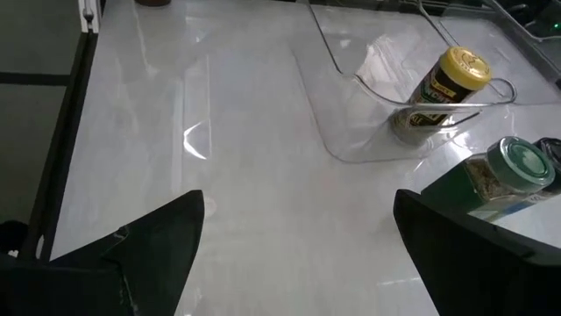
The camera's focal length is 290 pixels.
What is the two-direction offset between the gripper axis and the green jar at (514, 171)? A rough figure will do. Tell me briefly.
Shift 0.16 m right and 0.03 m down.

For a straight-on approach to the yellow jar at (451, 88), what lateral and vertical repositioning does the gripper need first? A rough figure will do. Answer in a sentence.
Relative to where the gripper currently aims, the yellow jar at (451, 88) lies 0.16 m right and 0.02 m up.

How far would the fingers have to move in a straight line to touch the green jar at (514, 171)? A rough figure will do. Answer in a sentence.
Distance from the claw tips to the green jar at (514, 171) is estimated at 0.19 m.

